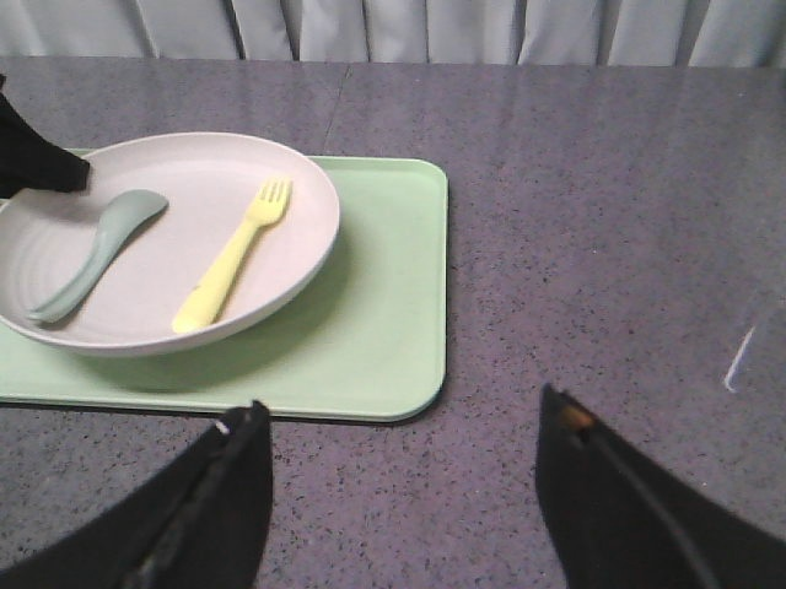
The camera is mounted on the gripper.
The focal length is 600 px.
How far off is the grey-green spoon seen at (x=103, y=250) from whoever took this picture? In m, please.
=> 0.436 m
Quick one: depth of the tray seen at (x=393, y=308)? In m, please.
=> 0.403 m
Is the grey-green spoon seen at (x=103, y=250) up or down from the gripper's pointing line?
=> Down
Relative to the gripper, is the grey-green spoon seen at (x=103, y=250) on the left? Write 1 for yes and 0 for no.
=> 1
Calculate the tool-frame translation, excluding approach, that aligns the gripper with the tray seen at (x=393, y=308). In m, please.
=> Left: 0.002 m / down: 0.088 m
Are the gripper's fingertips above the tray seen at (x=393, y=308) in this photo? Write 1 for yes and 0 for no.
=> 0
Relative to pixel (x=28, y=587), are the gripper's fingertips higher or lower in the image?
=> Higher
